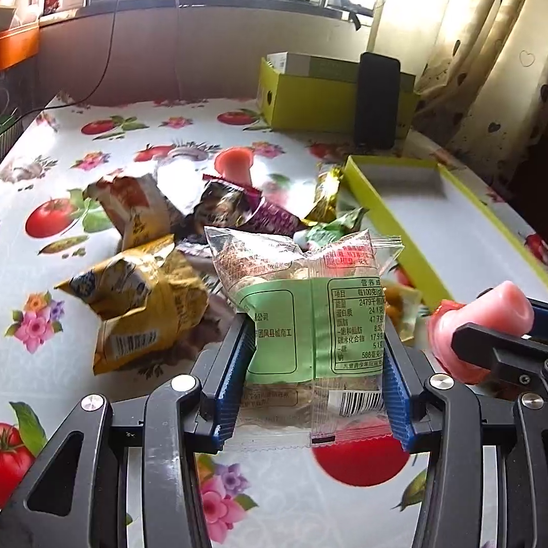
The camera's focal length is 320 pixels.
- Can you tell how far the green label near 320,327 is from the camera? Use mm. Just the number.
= 91
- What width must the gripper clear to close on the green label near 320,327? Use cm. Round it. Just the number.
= 4
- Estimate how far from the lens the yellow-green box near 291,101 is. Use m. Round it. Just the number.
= 0.47
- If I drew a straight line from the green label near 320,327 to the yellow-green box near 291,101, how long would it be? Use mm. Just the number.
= 451
